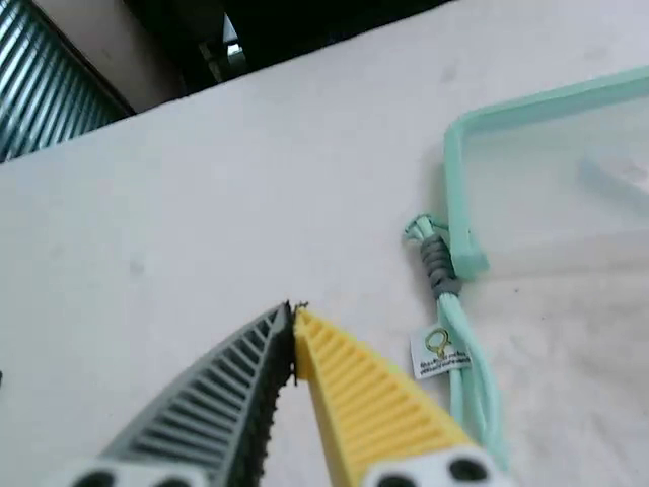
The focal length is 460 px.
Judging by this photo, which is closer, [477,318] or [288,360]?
[288,360]

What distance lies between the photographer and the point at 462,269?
23.6 centimetres

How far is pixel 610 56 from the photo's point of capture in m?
0.311

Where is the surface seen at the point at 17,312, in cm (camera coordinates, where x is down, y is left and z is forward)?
(4.8, 19.0, 29.6)

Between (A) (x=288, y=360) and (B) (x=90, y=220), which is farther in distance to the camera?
(B) (x=90, y=220)

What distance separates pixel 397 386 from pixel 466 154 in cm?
22.2

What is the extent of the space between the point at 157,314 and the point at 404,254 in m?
0.148

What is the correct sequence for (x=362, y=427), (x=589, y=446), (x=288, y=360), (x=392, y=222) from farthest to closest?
1. (x=392, y=222)
2. (x=589, y=446)
3. (x=288, y=360)
4. (x=362, y=427)

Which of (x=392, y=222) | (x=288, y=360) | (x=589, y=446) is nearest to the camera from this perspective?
(x=288, y=360)

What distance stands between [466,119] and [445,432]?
24.6 centimetres

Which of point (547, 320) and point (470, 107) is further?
point (470, 107)

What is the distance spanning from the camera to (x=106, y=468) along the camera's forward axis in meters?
0.075

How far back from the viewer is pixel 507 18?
36.1cm

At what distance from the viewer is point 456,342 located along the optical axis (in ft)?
0.712

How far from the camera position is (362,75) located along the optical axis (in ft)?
1.201

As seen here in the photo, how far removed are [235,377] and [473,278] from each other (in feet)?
0.563

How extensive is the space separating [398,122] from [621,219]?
0.151 m

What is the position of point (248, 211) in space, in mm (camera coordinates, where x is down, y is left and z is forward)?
(-18, 44, 311)

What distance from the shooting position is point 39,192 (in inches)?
14.17

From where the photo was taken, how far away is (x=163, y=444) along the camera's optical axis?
0.082m

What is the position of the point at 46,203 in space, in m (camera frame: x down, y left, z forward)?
(-0.026, 0.203, 0.351)

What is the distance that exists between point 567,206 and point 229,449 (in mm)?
237

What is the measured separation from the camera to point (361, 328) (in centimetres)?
24.2
